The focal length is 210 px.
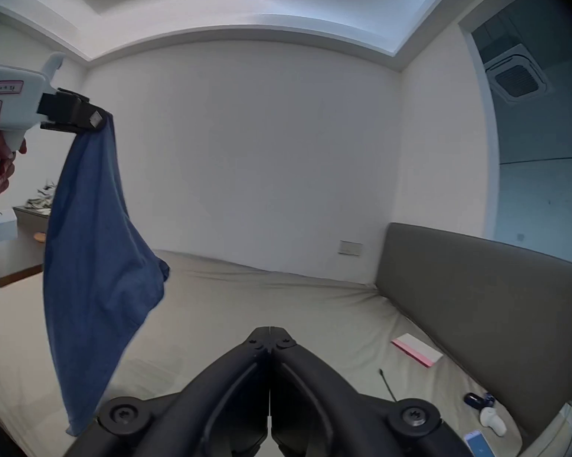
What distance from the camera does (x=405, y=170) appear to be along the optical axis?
53.74 inches

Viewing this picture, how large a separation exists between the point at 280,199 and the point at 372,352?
108.5 cm

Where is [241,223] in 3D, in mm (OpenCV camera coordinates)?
(-312, -35, 1439)

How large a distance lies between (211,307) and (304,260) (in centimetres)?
81.5

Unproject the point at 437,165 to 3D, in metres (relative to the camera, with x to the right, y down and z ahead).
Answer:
(0.909, -0.388, 1.020)

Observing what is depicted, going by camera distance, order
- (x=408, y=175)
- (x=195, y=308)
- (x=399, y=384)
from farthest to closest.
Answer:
(x=408, y=175) → (x=195, y=308) → (x=399, y=384)

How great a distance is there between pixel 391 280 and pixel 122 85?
2764 millimetres

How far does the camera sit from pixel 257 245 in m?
1.459

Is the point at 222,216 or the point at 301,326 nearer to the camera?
the point at 301,326

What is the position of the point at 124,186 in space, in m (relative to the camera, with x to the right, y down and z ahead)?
(-1.312, -0.369, 1.362)

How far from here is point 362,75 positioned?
136.6 cm

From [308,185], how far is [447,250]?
3.144 feet

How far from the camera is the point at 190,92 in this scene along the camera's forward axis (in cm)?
132.0

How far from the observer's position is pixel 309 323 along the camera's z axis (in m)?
0.839

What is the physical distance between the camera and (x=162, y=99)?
1310 millimetres

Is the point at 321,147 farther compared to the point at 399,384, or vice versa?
the point at 321,147

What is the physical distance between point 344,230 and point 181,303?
114.9cm

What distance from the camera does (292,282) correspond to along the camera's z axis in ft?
4.298

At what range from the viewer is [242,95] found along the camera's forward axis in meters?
1.349

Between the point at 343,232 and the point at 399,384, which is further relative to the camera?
the point at 343,232

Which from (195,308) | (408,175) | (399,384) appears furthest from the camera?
(408,175)

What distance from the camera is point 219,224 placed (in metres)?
1.432

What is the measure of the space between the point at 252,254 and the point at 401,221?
3.552ft
